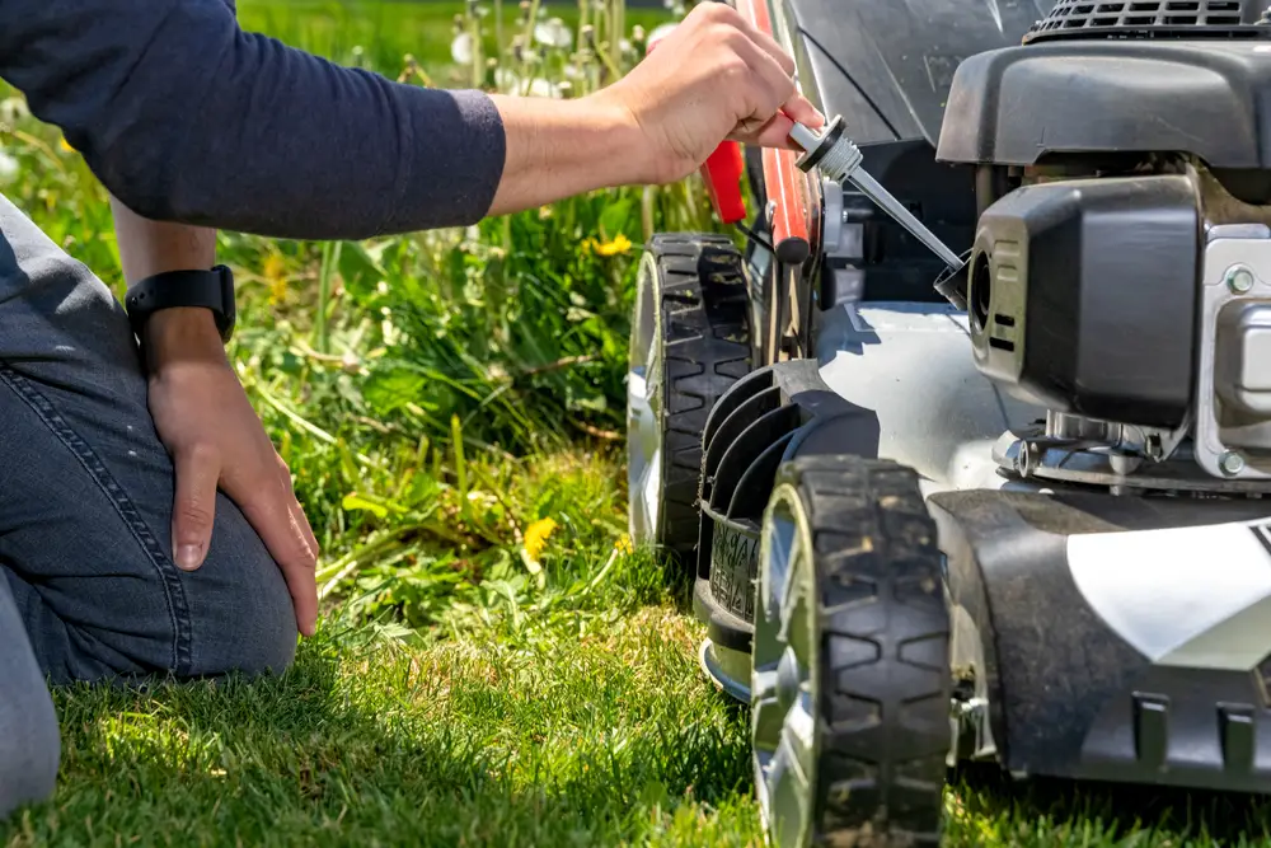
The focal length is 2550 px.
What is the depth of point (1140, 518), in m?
1.200
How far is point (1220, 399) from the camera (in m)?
1.180
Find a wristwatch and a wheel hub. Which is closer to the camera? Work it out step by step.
Wristwatch: pixel (183, 295), depth ≈ 148.3 cm
Wheel hub: pixel (645, 411), depth ≈ 173.5 cm
Comparison: 148.3 < 173.5
Answer: wristwatch
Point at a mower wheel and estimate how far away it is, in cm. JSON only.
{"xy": [680, 379], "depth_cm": 160.3}
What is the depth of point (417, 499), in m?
1.789
